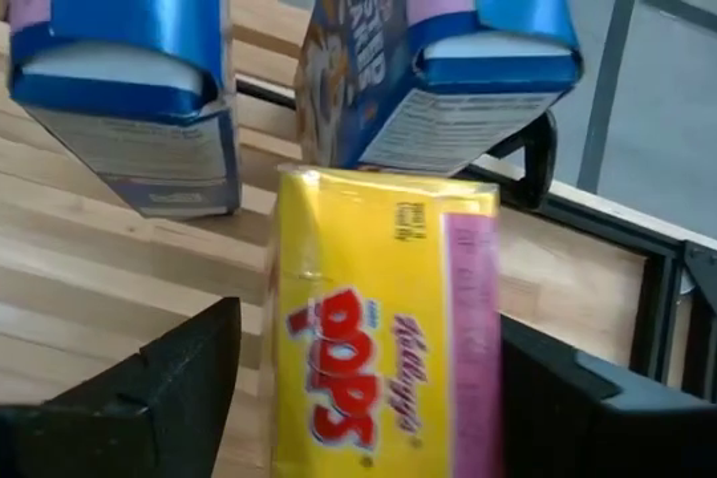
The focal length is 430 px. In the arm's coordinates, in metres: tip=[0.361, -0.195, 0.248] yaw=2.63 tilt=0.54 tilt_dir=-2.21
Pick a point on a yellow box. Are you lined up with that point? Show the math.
Yellow box: at (385, 312)
Going straight down, the gripper lands at: (346, 313)
Error right in the image ≈ 0.001 m
Error up in the image ≈ 0.000 m
Image right, in the arm's axes = (cos(yaw), sin(yaw)) = (cos(2.63), sin(2.63)) = (-0.872, 0.490)
Image up, in the arm's axes = (-sin(yaw), cos(yaw)) = (-0.490, -0.872)
Move = error right × image right + error up × image up = 0.001 × (-0.872, 0.490) + 0.000 × (-0.490, -0.872) = (-0.001, 0.000) m
Target = tip + move = (0.361, -0.195) + (-0.001, 0.000) = (0.360, -0.195) m
Length of the move = √((-0.001)² + 0.000²) = 0.001 m
Lined up (within 0.02 m)? 0.001 < 0.02, so yes
